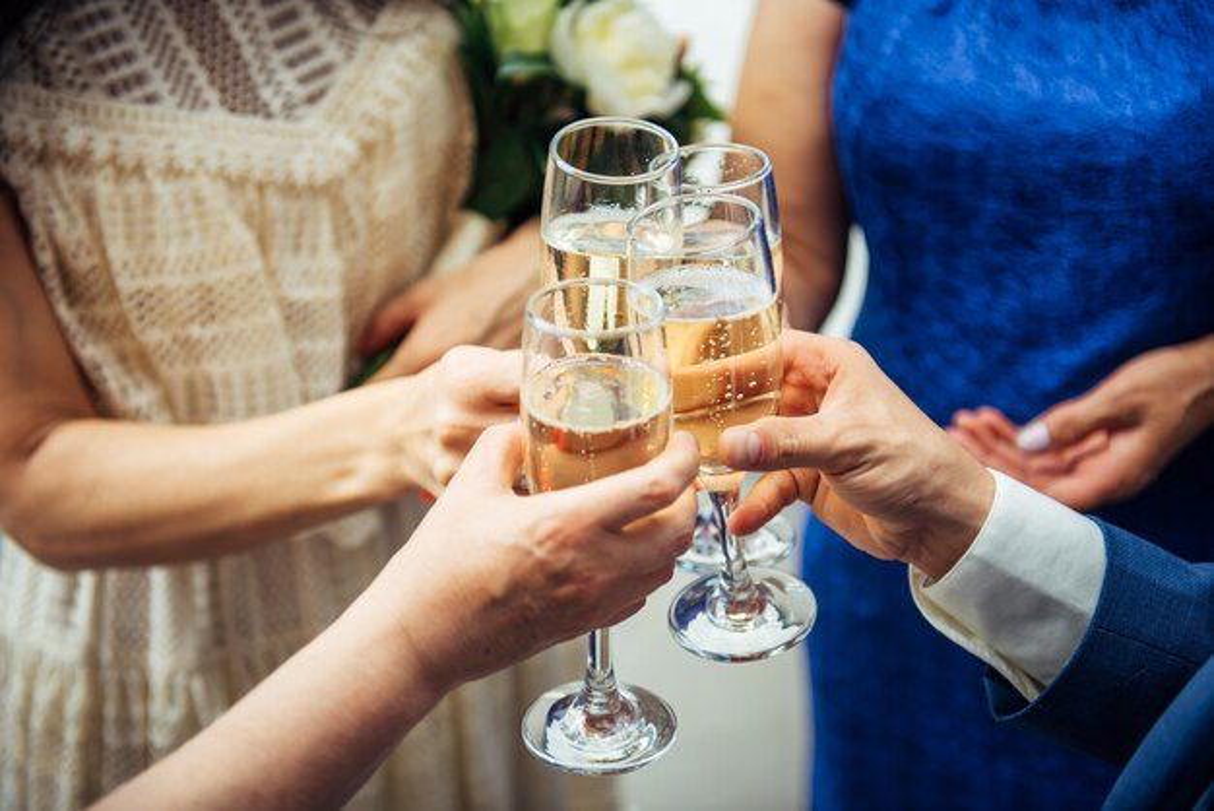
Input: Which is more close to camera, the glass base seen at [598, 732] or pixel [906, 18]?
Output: the glass base seen at [598, 732]
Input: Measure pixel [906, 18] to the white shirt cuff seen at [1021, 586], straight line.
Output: roughly 343 millimeters
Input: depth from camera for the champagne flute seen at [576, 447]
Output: roughly 834 millimeters
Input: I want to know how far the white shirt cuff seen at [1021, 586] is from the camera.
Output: roughly 928 millimeters
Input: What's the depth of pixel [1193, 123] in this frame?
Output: roughly 1051 millimeters
